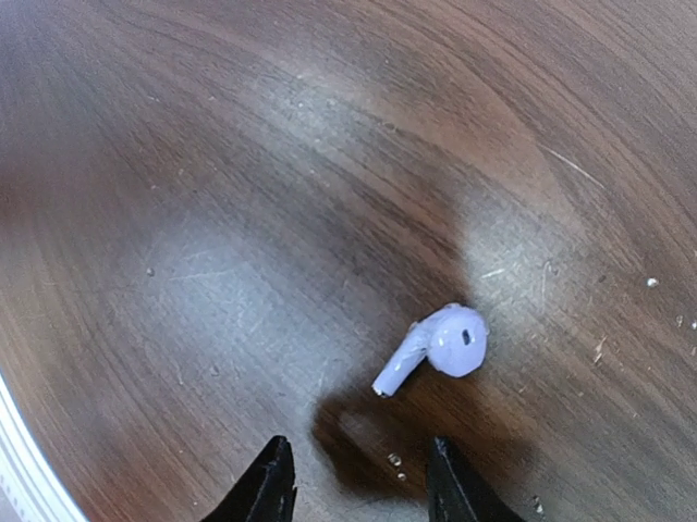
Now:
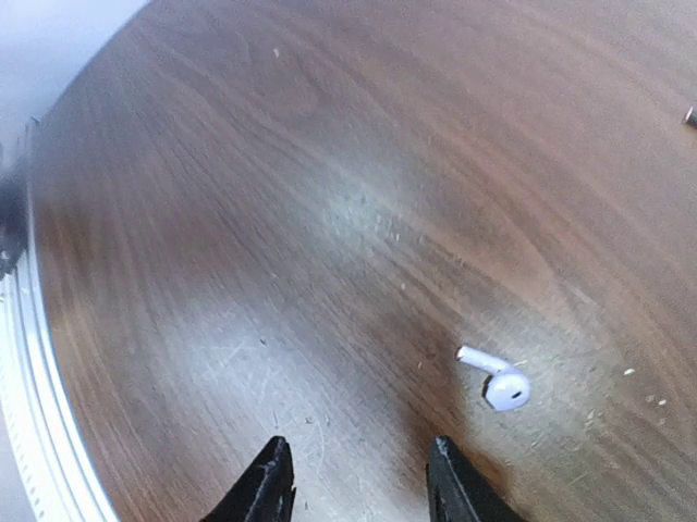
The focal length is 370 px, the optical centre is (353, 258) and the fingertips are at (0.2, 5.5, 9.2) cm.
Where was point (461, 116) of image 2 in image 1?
out of view
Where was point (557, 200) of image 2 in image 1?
[529, 40]
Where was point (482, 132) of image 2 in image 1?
out of view
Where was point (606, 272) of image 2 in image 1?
[608, 136]
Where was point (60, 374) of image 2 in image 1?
out of view
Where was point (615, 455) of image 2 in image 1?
[634, 400]
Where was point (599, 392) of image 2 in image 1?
[611, 312]
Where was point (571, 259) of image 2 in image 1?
[557, 116]
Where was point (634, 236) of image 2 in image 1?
[643, 88]
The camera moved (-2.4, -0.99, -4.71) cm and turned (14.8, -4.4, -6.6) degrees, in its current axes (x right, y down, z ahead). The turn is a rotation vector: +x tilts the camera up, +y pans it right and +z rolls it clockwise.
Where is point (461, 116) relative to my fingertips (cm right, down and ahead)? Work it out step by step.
Match in image 1: out of view, so can't triangulate
Estimated depth ≈ 17.2 cm
Right of the camera ≈ 5.4 cm
Down from the camera ≈ -7.2 cm
Offset = (right, down, depth) - fingertips = (5.4, -7.2, 17.2) - (0.2, 5.5, 9.2) = (5.2, -12.7, 8.0) cm
Between the fingers? no
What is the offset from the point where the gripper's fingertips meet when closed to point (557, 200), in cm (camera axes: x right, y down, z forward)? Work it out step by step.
Match in image 1: (529, 40)
Lens distortion: too large to triangulate
Estimated depth ≈ 14.5 cm
Right of the camera ≈ 9.0 cm
Down from the camera ≈ -2.6 cm
Offset = (right, down, depth) - fingertips = (9.0, -2.6, 14.5) - (0.2, 5.5, 9.2) = (8.8, -8.1, 5.3) cm
Between the fingers? no
